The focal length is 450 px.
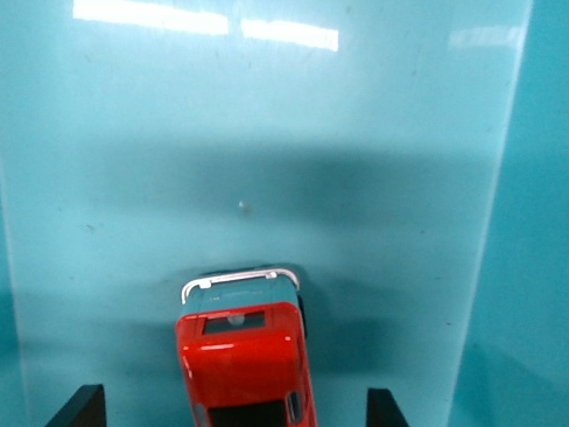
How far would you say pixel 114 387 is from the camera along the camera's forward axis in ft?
0.719

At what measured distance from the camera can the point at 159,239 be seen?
20.2cm

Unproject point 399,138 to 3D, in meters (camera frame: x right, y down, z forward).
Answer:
(0.049, -0.032, 0.195)

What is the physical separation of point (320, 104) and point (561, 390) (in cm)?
13.7

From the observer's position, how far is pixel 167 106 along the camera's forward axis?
189 millimetres

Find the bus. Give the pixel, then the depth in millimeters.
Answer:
[250,411], 159 millimeters

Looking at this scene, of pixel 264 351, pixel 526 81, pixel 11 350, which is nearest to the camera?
pixel 264 351

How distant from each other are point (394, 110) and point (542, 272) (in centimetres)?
8.5

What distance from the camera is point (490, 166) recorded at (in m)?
0.198

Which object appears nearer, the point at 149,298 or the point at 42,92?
the point at 42,92

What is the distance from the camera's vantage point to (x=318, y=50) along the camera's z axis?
0.186m

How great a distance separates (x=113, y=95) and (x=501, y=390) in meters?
0.201

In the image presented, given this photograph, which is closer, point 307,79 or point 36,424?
point 307,79

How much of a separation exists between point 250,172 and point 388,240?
7.0 centimetres

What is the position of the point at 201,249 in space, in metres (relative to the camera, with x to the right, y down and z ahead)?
(-0.038, 0.016, 0.204)

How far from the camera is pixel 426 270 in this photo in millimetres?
209

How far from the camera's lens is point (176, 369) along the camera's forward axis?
0.218 m

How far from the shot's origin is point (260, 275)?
20.8cm
